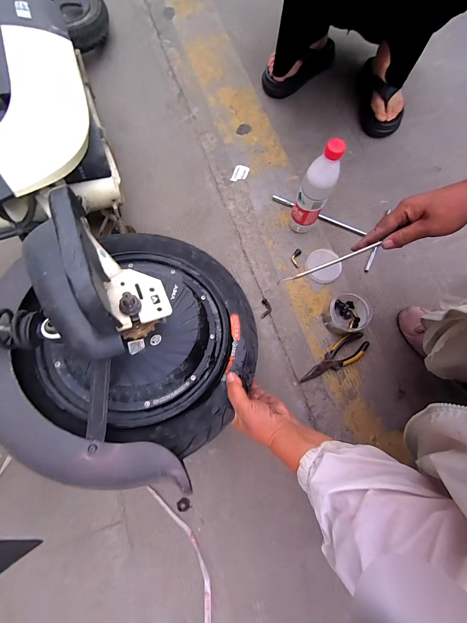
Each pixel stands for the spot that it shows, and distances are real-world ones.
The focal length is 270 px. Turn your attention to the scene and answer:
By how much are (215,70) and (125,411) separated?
92.7cm

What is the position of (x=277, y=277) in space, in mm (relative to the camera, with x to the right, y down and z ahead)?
(104, -81, 634)

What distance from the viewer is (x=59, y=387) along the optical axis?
35.2cm

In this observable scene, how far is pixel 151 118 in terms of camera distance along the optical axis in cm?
74.0

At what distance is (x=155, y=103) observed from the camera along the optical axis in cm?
75.1

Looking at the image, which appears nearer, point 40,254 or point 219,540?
point 40,254

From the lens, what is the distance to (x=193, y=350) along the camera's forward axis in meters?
0.39

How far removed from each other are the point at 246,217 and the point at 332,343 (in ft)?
1.20

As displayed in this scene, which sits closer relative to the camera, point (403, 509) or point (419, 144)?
point (403, 509)

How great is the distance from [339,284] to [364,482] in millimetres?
445

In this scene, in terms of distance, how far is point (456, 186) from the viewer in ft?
1.11

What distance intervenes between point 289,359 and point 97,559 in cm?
51.7

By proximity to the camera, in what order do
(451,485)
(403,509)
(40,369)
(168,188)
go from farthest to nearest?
(168,188), (40,369), (403,509), (451,485)

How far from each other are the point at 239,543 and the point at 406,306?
600 millimetres

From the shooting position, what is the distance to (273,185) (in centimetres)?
68.8

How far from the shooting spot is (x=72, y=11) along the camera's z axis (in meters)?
0.76

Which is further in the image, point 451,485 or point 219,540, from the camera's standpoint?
point 219,540

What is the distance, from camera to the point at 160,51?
2.657ft

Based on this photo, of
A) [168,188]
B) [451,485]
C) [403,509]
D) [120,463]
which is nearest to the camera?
[451,485]

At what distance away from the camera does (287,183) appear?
0.69m

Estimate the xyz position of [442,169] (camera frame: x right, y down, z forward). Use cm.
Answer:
(55.2, -37.5, 71.3)

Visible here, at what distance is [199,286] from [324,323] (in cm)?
31.0

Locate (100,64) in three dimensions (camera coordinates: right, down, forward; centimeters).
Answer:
(-39.4, -73.3, 80.0)
